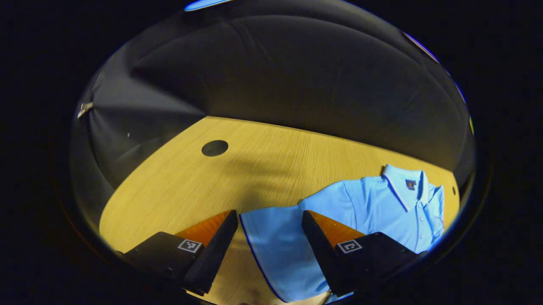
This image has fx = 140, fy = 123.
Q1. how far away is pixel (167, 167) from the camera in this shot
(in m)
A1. Looks like 0.183 m.

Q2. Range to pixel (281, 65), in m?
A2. 0.165 m from the camera.

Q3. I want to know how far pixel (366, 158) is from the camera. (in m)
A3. The depth is 0.228 m.

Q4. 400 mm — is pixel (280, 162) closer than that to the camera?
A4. Yes.

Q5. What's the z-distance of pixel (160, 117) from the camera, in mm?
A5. I'd say 259 mm.

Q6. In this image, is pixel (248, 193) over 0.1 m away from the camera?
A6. Yes.

